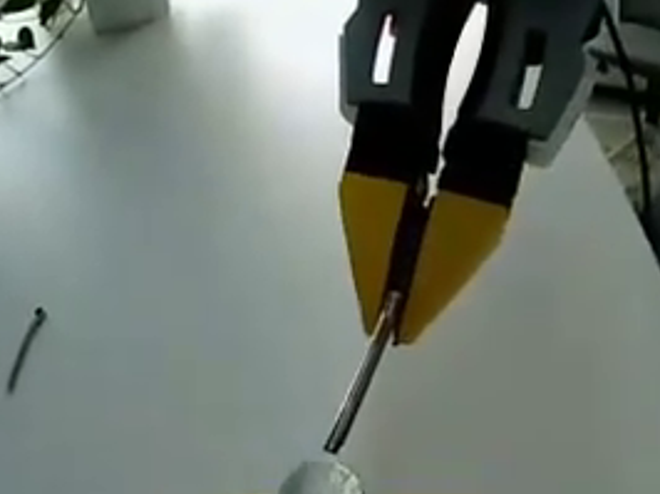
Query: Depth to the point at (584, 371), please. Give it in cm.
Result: 20.2 cm
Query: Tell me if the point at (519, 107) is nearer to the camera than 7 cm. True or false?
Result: false
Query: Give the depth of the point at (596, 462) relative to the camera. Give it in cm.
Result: 16.9 cm
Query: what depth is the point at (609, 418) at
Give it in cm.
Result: 18.2 cm
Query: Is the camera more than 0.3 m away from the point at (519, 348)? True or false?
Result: false
